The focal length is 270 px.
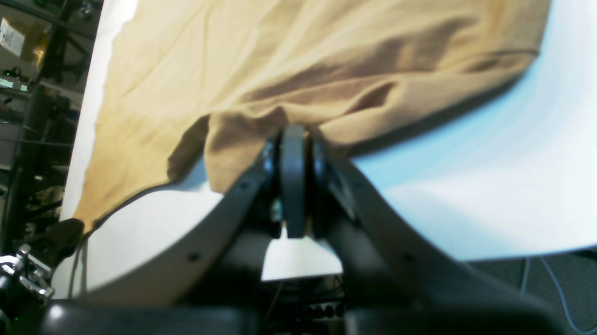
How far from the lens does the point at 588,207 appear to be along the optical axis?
0.265ft

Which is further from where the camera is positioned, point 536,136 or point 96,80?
point 96,80

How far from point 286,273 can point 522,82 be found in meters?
0.142

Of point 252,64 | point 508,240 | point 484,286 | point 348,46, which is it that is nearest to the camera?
point 484,286

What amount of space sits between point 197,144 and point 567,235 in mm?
230

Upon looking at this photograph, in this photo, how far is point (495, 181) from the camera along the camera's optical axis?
9.8 cm

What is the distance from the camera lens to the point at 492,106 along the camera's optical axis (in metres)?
0.103

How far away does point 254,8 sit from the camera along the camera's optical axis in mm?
220

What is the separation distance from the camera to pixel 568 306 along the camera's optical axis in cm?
51.0

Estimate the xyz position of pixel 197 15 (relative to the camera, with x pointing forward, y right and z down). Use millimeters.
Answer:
(292, -110, -167)

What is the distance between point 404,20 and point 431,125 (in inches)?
2.09

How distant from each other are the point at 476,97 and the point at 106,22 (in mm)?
857

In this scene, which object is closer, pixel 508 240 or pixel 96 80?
pixel 508 240

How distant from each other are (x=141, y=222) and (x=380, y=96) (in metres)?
0.277

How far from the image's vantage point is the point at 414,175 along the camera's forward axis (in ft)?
0.384

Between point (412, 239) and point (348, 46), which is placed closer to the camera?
point (412, 239)

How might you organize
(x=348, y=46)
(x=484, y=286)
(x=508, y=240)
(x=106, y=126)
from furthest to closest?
(x=106, y=126)
(x=348, y=46)
(x=508, y=240)
(x=484, y=286)

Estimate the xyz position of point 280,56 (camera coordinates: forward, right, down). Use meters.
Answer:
(0.176, -0.012, -0.073)

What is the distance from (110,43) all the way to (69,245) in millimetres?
442

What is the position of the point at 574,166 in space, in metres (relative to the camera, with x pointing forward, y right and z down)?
(0.085, 0.091, 0.000)

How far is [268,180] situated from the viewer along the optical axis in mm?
89

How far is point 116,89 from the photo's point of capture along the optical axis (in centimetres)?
44.4

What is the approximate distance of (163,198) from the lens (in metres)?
0.263
